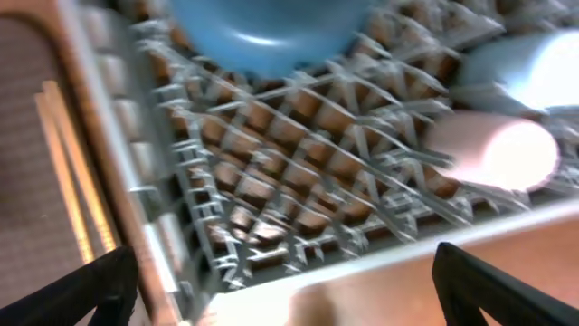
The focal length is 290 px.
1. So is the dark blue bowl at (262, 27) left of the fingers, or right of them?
left
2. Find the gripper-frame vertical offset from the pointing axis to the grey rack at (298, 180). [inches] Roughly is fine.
down 4 in
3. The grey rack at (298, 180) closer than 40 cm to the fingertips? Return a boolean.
true
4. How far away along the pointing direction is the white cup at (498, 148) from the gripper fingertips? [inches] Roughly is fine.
6 in
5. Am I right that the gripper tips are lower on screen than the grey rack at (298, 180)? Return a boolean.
true
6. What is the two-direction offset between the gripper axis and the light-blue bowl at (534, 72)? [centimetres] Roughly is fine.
right 19 cm, then up 4 cm
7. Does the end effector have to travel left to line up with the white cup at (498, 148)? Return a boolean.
false
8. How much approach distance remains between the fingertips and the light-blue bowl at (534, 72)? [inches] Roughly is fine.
7 in
